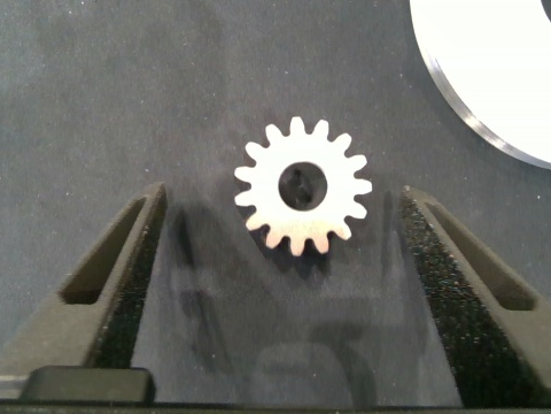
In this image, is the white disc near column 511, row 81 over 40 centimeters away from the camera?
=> no
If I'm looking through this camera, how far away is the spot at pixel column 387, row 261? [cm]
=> roughly 14.4 centimeters
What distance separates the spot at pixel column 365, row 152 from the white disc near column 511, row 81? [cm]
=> roughly 6.1 centimeters
